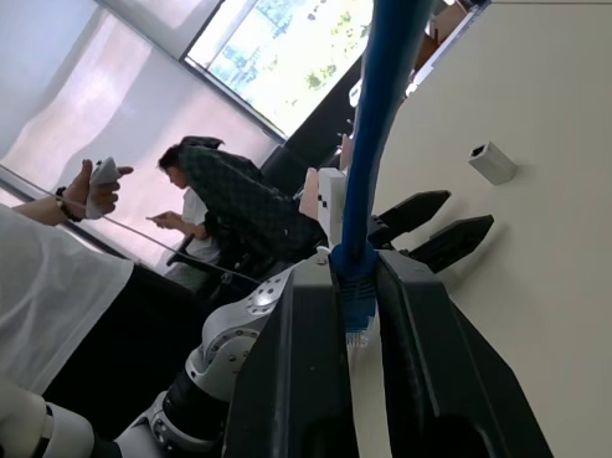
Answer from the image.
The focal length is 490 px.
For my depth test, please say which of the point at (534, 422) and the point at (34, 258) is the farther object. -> the point at (34, 258)
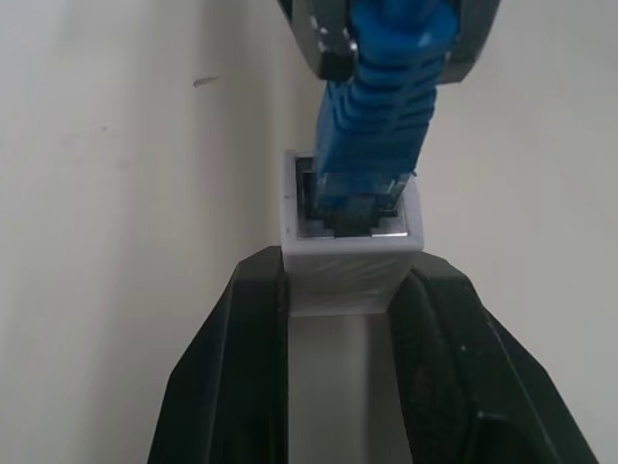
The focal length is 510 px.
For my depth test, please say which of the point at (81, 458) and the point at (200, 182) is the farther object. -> the point at (200, 182)
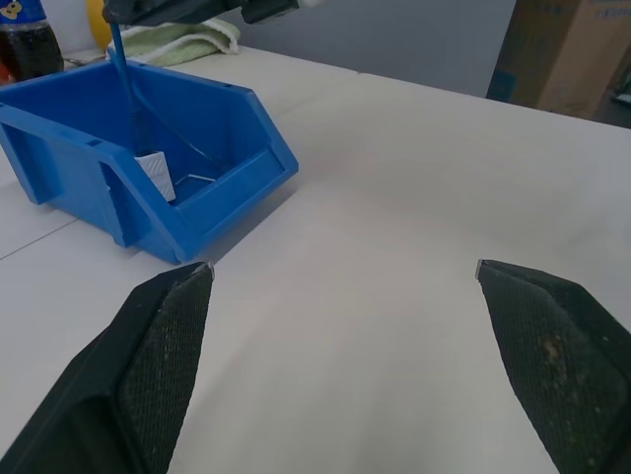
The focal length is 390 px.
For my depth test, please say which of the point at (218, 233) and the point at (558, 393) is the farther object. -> the point at (218, 233)
